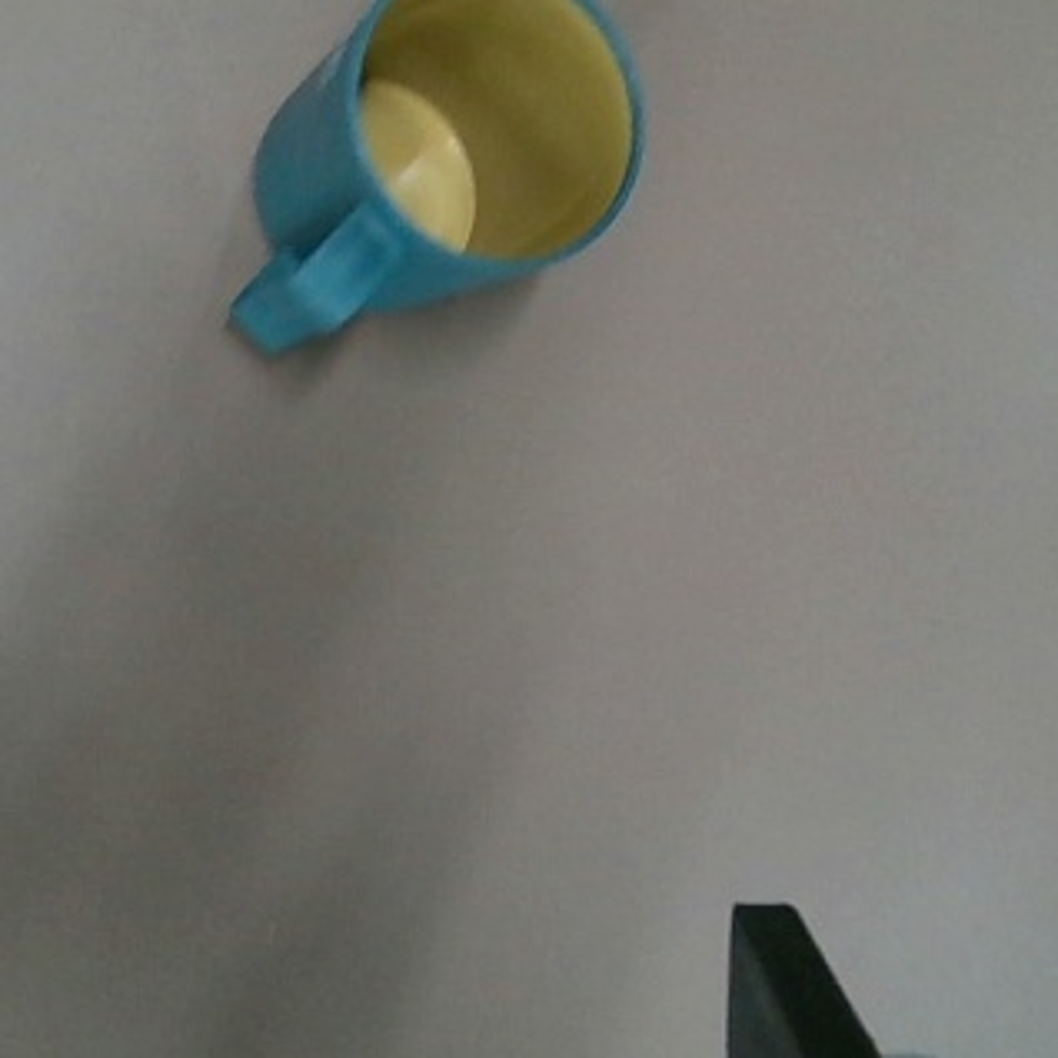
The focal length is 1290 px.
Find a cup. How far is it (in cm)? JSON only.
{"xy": [460, 151], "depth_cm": 41.9}
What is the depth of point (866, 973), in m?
0.473
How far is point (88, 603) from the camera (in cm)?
36.6
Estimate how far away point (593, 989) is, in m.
0.426
